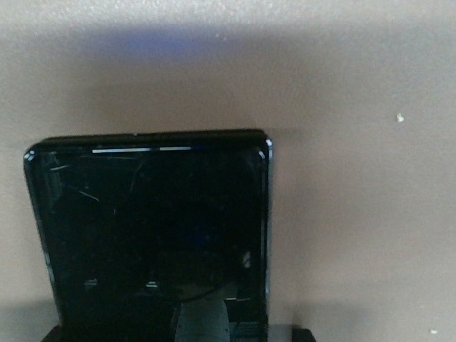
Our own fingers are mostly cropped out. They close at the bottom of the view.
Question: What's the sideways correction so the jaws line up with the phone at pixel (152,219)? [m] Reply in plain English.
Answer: The TCP must translate sideways to align with the phone, by 0.007 m to the left.

